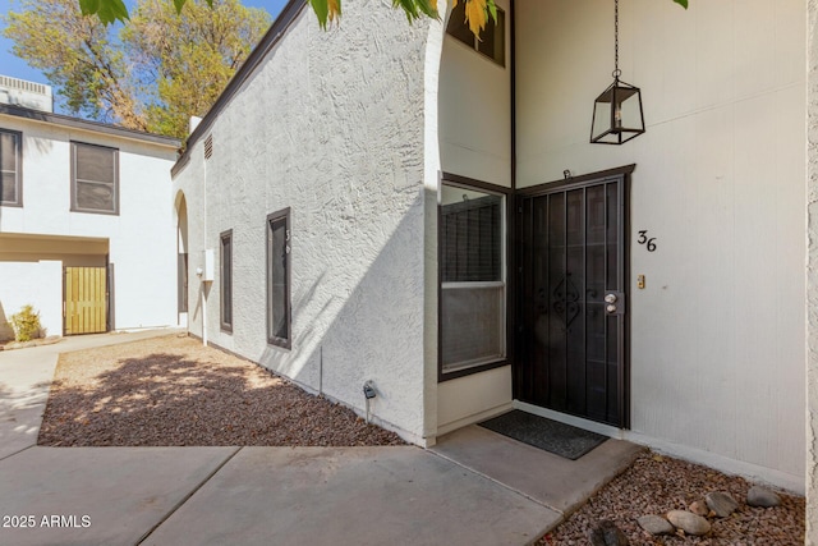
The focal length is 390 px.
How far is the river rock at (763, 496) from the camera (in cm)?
261.3
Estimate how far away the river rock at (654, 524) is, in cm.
238.9
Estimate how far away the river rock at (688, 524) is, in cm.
237.5
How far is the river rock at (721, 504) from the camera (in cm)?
256.8
